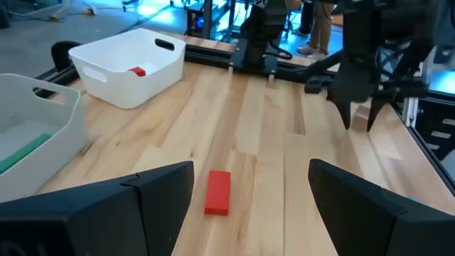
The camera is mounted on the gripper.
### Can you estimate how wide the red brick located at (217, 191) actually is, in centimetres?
3.1 centimetres

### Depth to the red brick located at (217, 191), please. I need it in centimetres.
30.3 centimetres

